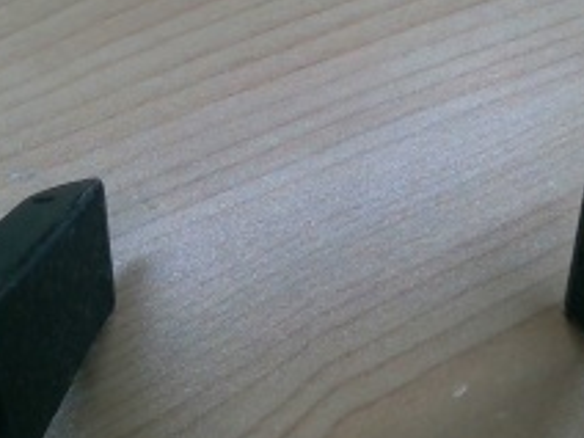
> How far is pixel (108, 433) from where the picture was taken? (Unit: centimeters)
Around 9.7 cm
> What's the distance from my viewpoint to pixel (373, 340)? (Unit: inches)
Around 4.1 in
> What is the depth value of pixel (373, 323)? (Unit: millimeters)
Around 106 mm
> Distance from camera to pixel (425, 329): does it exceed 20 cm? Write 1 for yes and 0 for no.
0
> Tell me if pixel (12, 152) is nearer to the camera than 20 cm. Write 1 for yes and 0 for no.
1
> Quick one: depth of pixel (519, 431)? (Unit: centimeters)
Around 10.0 cm
